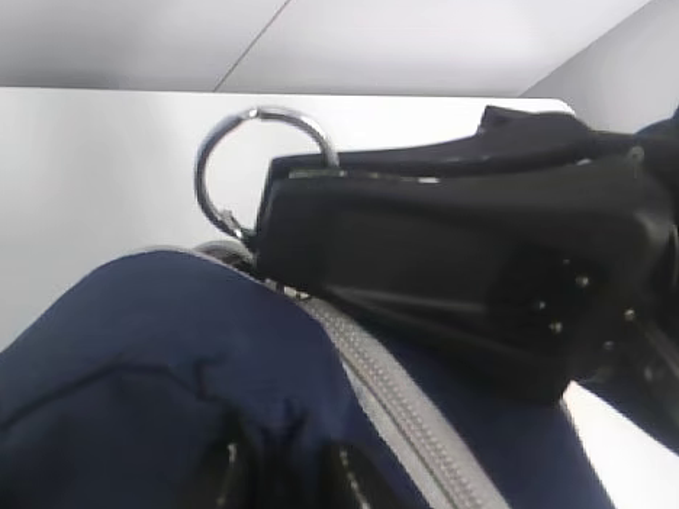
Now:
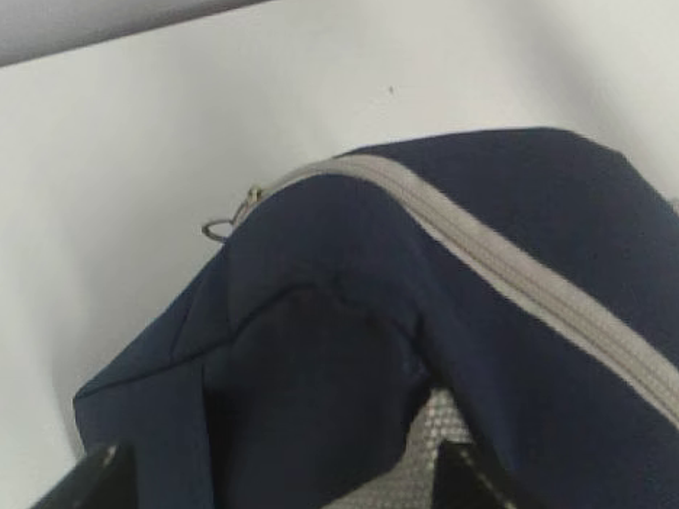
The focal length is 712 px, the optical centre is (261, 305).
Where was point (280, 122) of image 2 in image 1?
[117, 214]
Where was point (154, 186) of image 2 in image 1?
out of view
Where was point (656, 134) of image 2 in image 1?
hidden
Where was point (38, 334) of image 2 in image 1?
out of view
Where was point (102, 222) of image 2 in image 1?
out of view
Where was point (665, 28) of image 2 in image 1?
hidden
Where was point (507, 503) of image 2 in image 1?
on the gripper
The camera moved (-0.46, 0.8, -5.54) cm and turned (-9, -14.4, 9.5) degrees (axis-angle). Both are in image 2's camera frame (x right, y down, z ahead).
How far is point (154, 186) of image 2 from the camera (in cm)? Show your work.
In image 1: out of view, so can't triangulate
Estimated depth ≈ 39.0 cm
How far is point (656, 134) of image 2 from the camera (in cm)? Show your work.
In image 1: hidden, so can't triangulate
Estimated depth ≈ 51.2 cm
